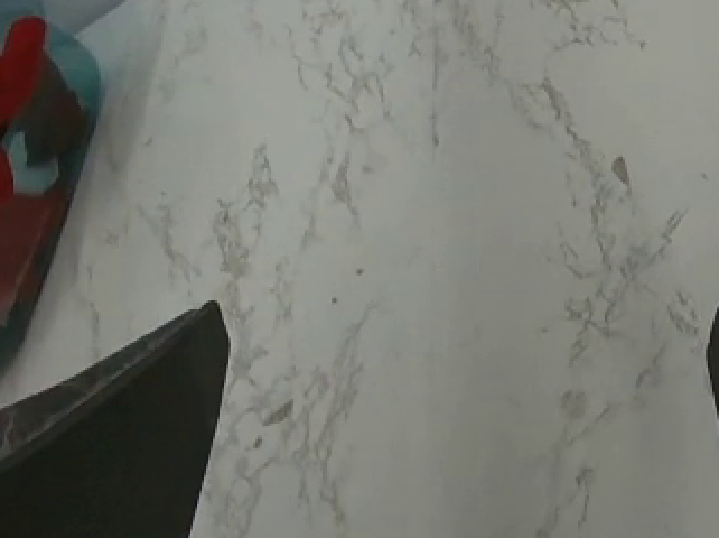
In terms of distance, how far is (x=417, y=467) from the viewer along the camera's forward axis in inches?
16.72

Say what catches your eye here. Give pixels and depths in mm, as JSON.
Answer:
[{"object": "teal basin", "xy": [83, 75], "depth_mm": 779}]

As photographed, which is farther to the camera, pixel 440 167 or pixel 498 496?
pixel 440 167

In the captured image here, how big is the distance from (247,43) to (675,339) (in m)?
0.412

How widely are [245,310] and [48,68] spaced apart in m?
0.285

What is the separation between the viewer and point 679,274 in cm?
35.0

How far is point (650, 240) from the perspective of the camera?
0.363 meters

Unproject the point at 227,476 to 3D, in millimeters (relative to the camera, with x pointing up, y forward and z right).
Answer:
(-118, 524, -74)

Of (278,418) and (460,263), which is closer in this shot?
(460,263)

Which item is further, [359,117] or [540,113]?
[359,117]

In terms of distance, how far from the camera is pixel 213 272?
592mm

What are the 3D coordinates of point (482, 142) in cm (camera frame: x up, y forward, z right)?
(6.6, 45.0, 6.5)

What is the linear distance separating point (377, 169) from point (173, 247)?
0.647 ft

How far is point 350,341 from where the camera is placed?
48.0cm

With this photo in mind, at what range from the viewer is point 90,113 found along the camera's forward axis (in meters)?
0.782

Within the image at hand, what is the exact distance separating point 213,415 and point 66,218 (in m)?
0.659

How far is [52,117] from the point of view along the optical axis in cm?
73.5

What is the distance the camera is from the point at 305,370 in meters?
0.501
